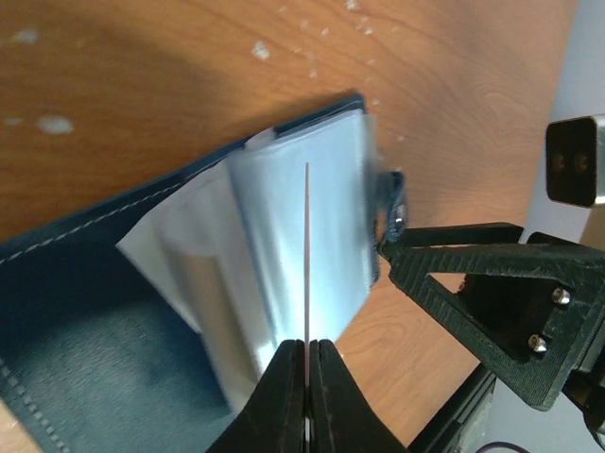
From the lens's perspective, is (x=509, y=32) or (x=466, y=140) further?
(x=509, y=32)

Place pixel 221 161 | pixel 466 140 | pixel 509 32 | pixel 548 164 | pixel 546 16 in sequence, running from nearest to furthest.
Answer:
pixel 221 161 < pixel 548 164 < pixel 466 140 < pixel 509 32 < pixel 546 16

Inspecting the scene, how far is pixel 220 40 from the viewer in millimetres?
112

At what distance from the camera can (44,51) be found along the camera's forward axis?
3.16 inches

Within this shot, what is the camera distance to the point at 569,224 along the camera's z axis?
1.788ft

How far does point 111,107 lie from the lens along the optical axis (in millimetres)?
93

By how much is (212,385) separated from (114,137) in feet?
0.307

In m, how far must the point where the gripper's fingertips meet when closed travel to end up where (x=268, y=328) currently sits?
0.052

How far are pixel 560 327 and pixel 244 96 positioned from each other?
0.147 meters

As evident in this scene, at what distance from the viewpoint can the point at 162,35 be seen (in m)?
0.098

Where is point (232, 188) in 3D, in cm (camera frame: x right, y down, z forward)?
(-2.2, -1.3, 11.9)

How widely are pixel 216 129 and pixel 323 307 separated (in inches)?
3.39

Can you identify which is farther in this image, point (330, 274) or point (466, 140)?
point (466, 140)

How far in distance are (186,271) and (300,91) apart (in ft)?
0.261

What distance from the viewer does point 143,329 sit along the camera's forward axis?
0.110 meters

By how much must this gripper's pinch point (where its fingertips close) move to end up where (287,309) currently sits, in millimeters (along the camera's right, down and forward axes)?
(-6, -2, 53)

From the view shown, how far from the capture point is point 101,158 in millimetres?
94

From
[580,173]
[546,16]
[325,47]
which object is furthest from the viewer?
[546,16]

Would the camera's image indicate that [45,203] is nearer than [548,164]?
Yes

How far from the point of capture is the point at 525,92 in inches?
15.27

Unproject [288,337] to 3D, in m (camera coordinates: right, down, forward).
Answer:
(-0.004, 0.045, 0.152)

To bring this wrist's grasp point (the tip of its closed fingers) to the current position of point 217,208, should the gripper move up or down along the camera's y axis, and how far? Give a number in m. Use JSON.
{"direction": "up", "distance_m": 0.041}

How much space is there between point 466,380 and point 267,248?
486mm

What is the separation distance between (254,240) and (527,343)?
0.121 meters

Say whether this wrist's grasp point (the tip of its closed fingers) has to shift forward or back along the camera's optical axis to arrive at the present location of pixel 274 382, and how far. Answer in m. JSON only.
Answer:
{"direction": "back", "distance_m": 0.026}

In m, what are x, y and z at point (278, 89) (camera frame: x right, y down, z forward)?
(-0.008, -0.050, 0.133)

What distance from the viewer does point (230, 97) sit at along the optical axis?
0.119 metres
